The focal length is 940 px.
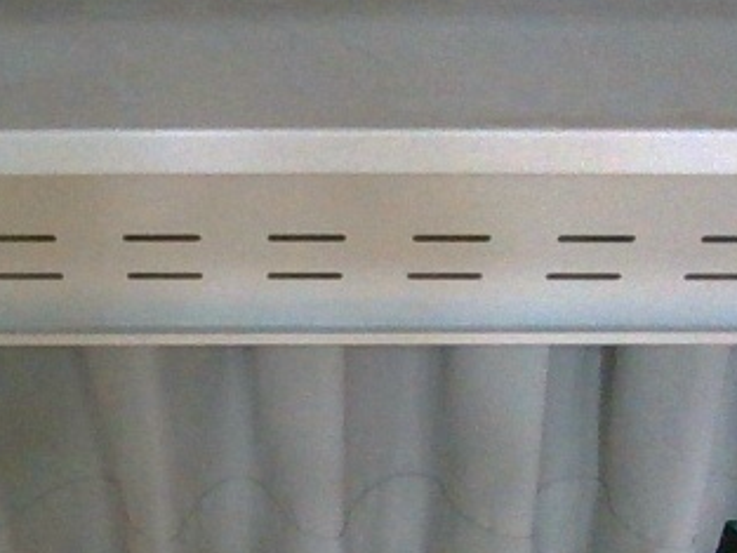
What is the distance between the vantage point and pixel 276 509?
710 millimetres

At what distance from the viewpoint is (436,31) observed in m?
0.50

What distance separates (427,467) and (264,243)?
0.23 m

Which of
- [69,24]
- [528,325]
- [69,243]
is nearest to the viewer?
[69,24]

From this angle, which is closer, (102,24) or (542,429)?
(102,24)

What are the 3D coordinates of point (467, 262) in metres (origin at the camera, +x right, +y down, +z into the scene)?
(0.066, -0.009, 0.669)

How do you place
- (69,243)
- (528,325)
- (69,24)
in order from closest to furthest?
(69,24) < (69,243) < (528,325)

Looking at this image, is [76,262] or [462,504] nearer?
[76,262]

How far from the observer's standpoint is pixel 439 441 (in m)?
0.75

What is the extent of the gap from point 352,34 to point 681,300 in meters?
0.35

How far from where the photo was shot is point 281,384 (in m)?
0.75

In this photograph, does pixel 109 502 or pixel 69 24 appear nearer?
pixel 69 24

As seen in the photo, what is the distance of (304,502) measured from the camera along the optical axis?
0.71m

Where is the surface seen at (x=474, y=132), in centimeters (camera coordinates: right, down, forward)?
(4.7, -6.6, 45.0)

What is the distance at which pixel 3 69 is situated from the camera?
0.46 meters

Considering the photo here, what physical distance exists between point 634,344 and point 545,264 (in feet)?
0.45

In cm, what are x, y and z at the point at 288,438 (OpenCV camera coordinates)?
(-6.3, 12.8, 73.5)

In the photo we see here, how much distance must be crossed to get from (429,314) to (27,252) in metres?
0.30

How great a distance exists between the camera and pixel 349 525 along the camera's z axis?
2.338 feet

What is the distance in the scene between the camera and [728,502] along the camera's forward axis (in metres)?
0.72

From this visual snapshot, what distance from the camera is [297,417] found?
748mm

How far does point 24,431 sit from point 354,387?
0.27m

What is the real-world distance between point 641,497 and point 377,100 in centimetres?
39.5
